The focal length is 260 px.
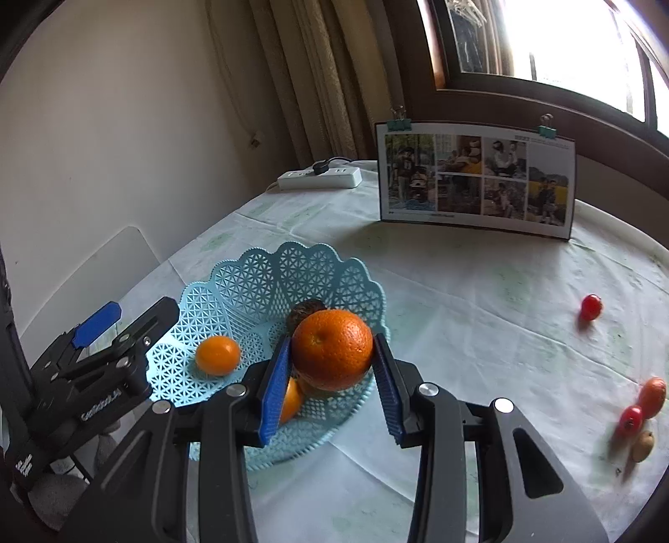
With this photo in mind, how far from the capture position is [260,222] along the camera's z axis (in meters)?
0.451

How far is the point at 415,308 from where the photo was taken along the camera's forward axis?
237mm

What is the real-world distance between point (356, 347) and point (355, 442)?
102 millimetres

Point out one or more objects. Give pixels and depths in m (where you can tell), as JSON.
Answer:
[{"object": "dark fruit", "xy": [303, 310]}, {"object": "clipped photo board", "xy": [477, 180], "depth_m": 0.283}, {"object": "white power strip", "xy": [320, 178], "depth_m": 0.495}, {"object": "half-hidden small orange fruit", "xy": [290, 399]}]

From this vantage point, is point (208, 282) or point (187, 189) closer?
point (208, 282)

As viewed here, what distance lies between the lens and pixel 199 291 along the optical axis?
0.822 feet

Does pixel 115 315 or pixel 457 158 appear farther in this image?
pixel 457 158

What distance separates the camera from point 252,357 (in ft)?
0.747

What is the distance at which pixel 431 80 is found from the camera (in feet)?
1.796

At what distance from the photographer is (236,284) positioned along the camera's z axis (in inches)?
10.56

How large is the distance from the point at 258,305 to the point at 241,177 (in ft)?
2.208

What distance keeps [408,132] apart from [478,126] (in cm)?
9.7

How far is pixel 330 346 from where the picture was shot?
10.5 centimetres

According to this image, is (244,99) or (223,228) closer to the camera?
(223,228)

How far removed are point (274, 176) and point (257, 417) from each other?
0.914 meters

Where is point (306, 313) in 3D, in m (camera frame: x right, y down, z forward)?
(-0.023, 0.033, 0.223)

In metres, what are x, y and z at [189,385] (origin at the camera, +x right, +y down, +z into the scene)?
(-0.132, 0.102, 0.195)

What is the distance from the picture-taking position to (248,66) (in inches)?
23.99
